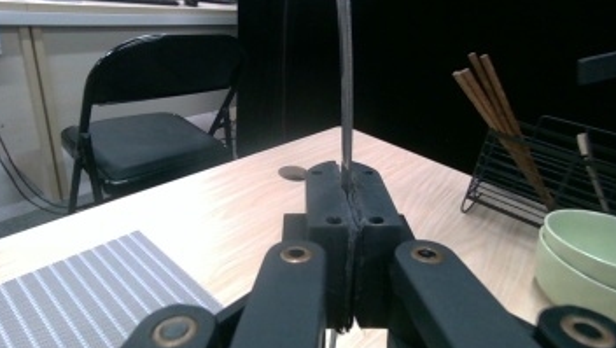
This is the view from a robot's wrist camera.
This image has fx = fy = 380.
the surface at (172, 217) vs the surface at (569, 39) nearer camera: surface at (172, 217)
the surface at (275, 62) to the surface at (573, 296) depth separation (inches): 48.8
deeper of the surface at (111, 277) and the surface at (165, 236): surface at (165, 236)
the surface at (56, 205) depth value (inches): 57.8
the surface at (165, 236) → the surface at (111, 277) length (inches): 2.8
